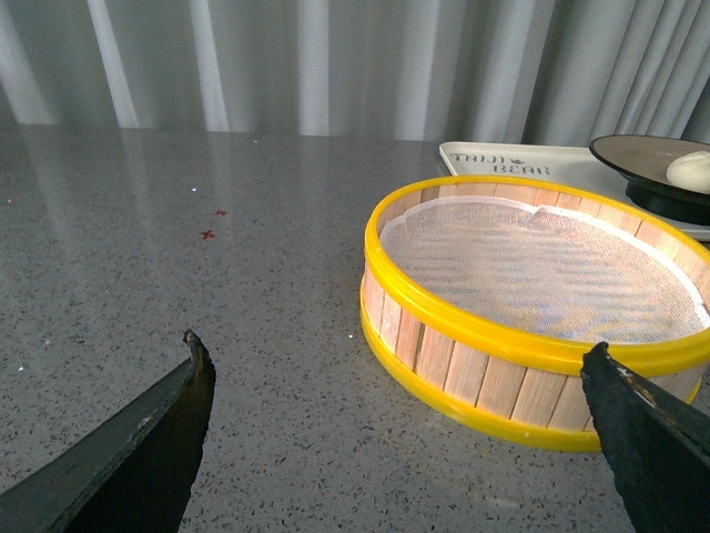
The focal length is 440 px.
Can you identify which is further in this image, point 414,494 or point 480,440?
point 480,440

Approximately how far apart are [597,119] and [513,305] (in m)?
0.546

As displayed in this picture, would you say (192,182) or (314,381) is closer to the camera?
(314,381)

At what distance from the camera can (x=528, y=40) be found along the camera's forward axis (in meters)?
0.609

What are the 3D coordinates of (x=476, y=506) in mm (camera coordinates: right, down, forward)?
(56, 108, 203)

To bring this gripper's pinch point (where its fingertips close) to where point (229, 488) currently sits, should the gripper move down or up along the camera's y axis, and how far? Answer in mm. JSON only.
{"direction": "down", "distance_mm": 79}

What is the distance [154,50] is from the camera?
64.8 centimetres

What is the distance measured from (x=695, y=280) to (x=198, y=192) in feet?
1.497

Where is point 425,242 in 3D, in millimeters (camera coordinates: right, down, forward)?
(56, -24, 348)

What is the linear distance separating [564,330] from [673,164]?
0.348 metres

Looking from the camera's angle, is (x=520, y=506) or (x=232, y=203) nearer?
(x=520, y=506)

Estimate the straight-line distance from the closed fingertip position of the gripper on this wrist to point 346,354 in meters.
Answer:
0.185

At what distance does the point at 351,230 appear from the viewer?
43.1 centimetres

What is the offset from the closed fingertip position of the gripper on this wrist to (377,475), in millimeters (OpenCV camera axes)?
(3, 77, 112)

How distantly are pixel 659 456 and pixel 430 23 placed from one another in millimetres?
652

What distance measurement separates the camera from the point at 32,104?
68.0cm

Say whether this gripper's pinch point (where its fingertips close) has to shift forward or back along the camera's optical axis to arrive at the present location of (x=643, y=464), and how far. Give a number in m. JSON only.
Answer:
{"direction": "back", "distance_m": 0.020}

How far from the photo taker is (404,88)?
676 millimetres

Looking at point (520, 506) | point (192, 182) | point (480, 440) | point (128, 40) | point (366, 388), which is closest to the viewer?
point (520, 506)

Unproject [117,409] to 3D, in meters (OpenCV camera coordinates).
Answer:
(-0.129, 0.074, 0.239)

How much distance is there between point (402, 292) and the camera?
0.768 ft

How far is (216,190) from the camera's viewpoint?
1.644ft

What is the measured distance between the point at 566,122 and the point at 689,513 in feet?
2.389

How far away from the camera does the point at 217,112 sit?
26.83 inches

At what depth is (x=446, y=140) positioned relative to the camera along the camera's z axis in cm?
72.0

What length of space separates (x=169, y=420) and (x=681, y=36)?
802 millimetres

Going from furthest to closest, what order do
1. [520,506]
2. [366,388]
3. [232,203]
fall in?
[232,203], [366,388], [520,506]
